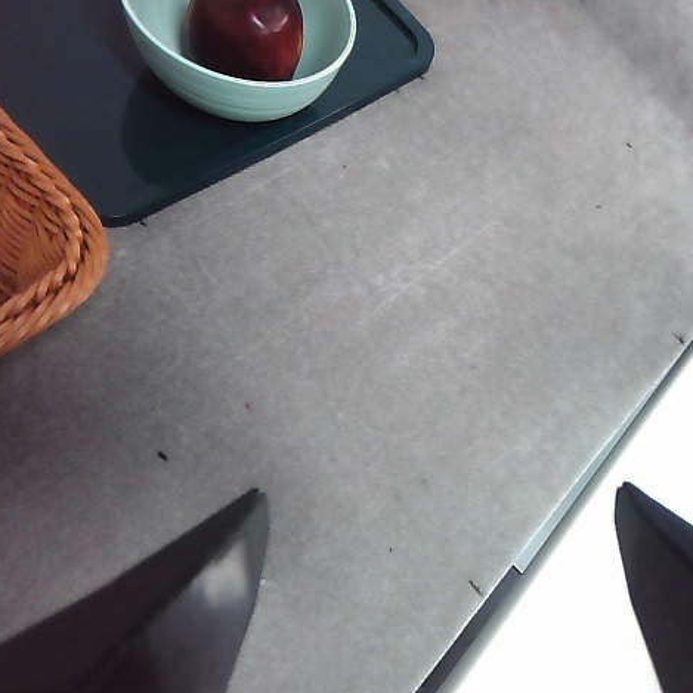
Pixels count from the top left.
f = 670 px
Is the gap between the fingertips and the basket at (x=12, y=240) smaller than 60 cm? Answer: yes
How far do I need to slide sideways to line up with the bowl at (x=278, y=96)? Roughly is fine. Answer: left by 9 cm
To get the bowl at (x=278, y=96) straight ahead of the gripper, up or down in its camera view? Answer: up
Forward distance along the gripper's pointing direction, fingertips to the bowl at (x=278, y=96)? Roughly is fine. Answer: ~26 cm
